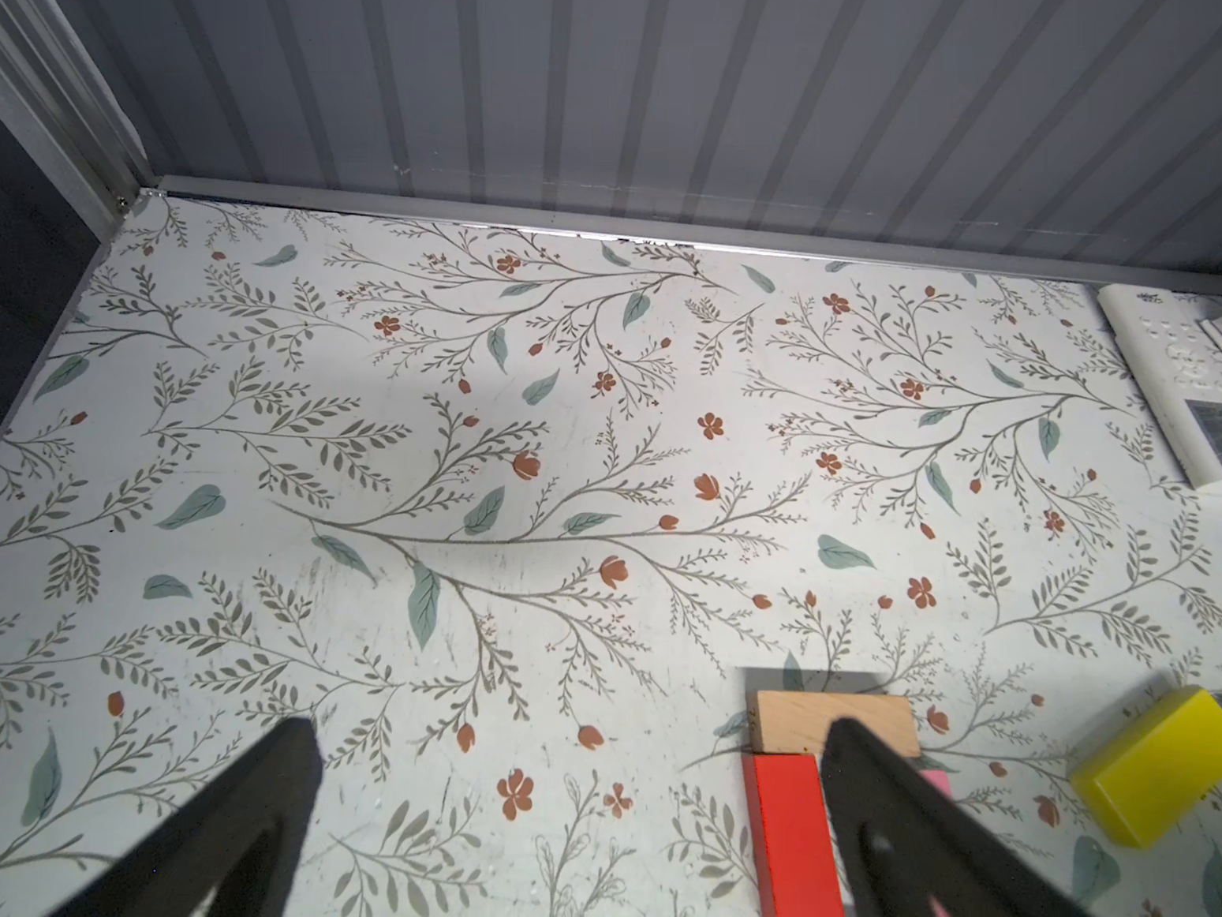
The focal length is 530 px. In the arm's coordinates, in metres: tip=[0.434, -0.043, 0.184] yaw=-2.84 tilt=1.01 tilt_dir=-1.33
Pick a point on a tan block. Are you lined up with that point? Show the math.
Tan block: pixel (794, 721)
Where the gripper would land if lowered vertically: (528, 763)
Offset right in the image ≈ 0.121 m
Offset up in the image ≈ 0.016 m
Image right, in the arm's axes = (cos(yaw), sin(yaw)) = (cos(-2.84), sin(-2.84)) = (-0.955, -0.297)
Image up, in the arm's axes = (-sin(yaw), cos(yaw)) = (0.297, -0.955)
Move = offset right · image right + offset up · image up = 0.121 · (-0.955, -0.297) + 0.016 · (0.297, -0.955) = (-0.111, -0.051) m
New position = tip + move = (0.434, -0.043) + (-0.111, -0.051) = (0.323, -0.094) m
Length of the move = √((-0.111)² + (-0.051)²) = 0.122 m
Lined up (within 0.02 m)? 0.122 ≥ 0.02, so no
